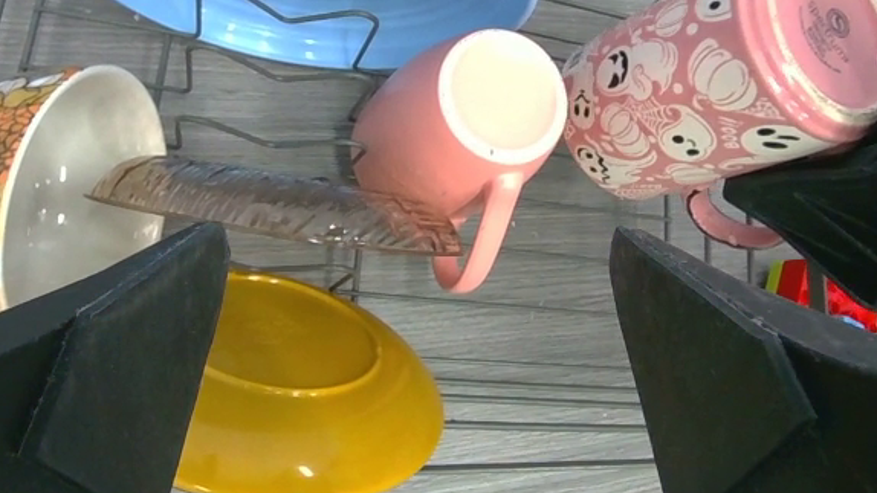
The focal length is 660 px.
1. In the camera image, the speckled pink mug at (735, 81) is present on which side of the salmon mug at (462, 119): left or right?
Right
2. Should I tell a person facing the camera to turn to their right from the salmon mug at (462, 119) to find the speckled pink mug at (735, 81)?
No
